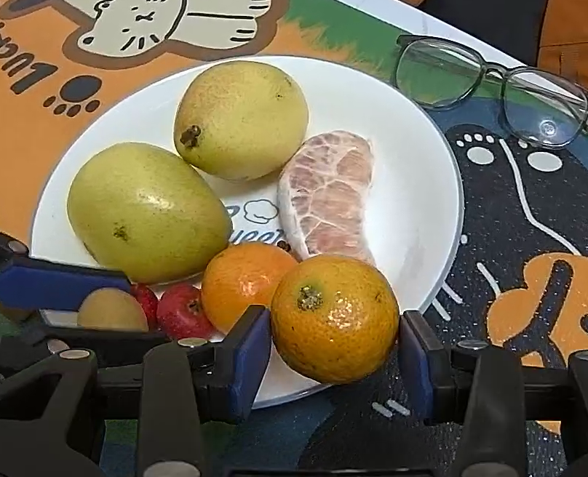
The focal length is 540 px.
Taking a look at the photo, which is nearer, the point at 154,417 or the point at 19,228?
the point at 154,417

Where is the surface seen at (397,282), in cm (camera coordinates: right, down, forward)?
(4.4, 1.9, 22.7)

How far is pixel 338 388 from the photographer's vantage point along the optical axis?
22.8 centimetres

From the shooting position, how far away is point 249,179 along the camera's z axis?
0.872 ft

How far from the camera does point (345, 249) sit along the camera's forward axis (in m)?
0.242

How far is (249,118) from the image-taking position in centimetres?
24.1

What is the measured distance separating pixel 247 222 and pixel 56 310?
0.386ft

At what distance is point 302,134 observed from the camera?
0.271 metres

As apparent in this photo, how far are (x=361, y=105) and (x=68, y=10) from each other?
1.142 ft

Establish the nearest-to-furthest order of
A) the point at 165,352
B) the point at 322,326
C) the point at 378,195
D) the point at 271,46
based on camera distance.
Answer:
the point at 165,352 < the point at 322,326 < the point at 378,195 < the point at 271,46

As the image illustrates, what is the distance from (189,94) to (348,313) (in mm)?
158

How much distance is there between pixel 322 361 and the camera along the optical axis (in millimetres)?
134

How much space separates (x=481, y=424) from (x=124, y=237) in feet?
0.592

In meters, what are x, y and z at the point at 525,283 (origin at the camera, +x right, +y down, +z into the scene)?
(0.111, 0.023, 0.245)

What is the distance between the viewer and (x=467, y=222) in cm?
27.1

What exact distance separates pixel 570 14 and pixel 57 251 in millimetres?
511

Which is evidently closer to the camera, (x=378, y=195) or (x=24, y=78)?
(x=378, y=195)

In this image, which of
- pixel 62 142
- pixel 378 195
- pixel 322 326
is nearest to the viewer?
pixel 322 326

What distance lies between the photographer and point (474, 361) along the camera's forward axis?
9.7 centimetres

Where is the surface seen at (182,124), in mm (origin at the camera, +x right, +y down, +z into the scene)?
(-52, -51, 242)

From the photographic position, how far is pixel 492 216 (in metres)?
0.271

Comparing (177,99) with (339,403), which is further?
(177,99)

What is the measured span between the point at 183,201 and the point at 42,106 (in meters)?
0.223
